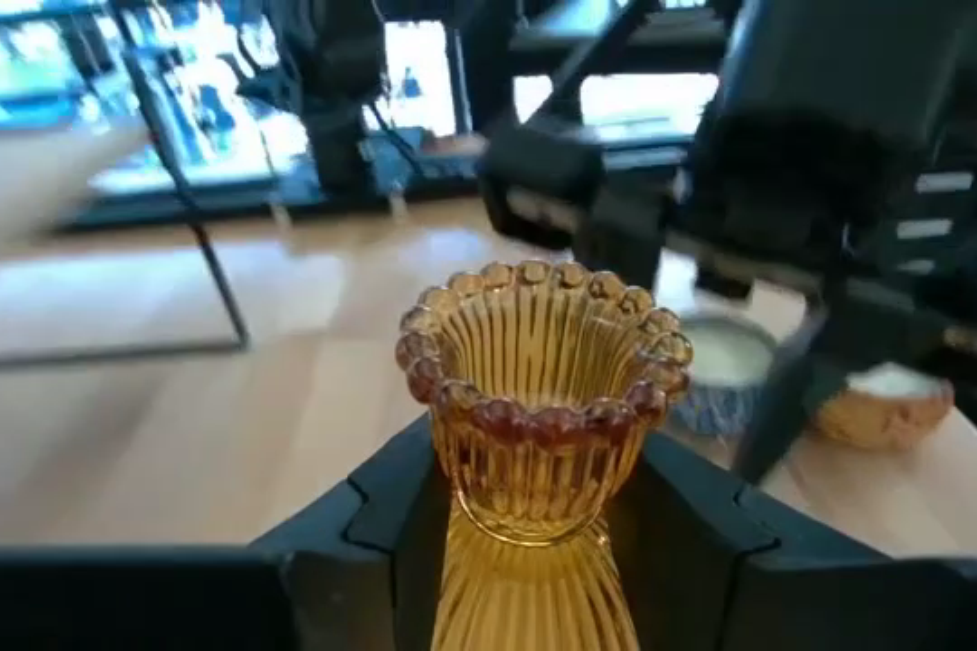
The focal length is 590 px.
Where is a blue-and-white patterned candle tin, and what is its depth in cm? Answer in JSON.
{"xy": [735, 344], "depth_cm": 27.8}
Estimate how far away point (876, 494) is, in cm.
24.3
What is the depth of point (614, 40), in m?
0.458
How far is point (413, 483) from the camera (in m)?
0.074
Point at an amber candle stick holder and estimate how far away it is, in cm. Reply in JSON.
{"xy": [541, 351], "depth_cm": 10.1}
